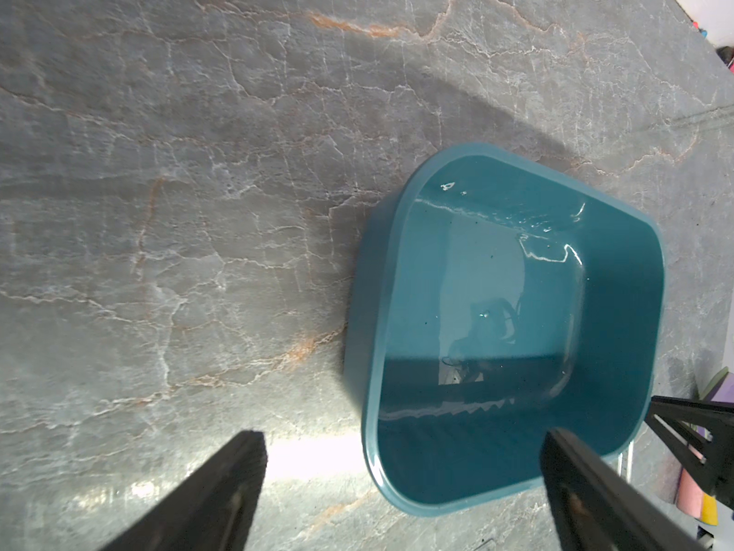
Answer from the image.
Taking depth into account, the spot at (156, 117) and the spot at (233, 507) are 14.7 cm apart.
The spot at (156, 117) and the spot at (233, 507) differ in depth, and the closer of them is the spot at (233, 507).
The estimated depth of the spot at (408, 85) from the camera is 19.0 cm.
Seen from the camera, the spot at (447, 481) lies at a depth of 15.7 cm.
The distance between the lens and the spot at (519, 307) is 24.5 cm.
